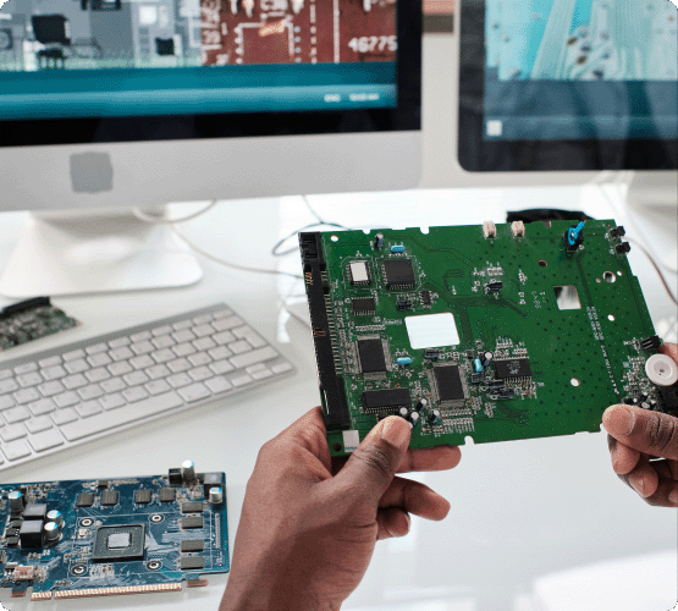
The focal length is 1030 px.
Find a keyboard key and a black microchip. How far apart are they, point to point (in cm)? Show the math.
Keyboard key: at (121, 416), depth ≈ 61.3 cm
Black microchip: at (119, 543), depth ≈ 52.8 cm
Gap in the image plane ≈ 5.8 cm
Depth gap = 61.3 − 52.8 = 8.5 cm
Total distance = √(gap in the image plane² + depth gap²) = √(5.8² + 8.5²) = 10.3 cm
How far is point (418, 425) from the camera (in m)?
0.544
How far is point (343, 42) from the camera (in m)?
0.696
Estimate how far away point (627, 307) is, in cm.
59.3
